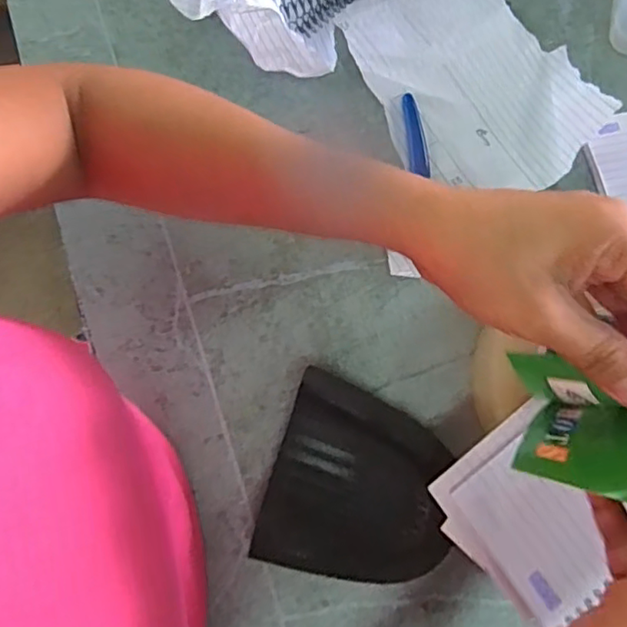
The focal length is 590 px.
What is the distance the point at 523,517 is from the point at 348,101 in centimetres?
28.8

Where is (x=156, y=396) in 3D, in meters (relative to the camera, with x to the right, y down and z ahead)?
(-0.095, 0.046, 0.393)

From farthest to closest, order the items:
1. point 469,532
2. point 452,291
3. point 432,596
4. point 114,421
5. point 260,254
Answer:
point 260,254
point 432,596
point 469,532
point 114,421
point 452,291

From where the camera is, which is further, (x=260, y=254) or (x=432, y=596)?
(x=260, y=254)

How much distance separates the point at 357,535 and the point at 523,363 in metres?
0.132

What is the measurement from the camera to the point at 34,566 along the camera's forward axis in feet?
0.709

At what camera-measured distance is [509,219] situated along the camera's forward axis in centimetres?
21.5

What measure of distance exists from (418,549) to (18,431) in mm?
217

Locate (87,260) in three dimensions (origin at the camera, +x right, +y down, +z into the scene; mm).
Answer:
(-148, -39, 407)

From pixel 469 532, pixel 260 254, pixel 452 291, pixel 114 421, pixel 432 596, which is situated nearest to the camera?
pixel 452 291

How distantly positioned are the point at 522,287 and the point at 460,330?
0.171 m

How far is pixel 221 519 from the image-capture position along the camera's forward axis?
14.90 inches

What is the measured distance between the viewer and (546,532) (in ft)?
1.019

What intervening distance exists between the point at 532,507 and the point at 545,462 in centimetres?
6.2

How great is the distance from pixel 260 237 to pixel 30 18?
266 millimetres

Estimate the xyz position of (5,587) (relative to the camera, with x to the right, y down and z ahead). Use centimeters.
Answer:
(-9.1, 7.8, 20.7)

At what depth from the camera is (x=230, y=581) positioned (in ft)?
1.221

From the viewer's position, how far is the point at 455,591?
14.15 inches

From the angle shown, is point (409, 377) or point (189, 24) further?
point (189, 24)

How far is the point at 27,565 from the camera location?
0.214 meters

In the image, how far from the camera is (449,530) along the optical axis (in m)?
0.321

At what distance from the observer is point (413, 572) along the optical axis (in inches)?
13.54

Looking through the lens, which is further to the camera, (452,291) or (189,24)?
(189,24)
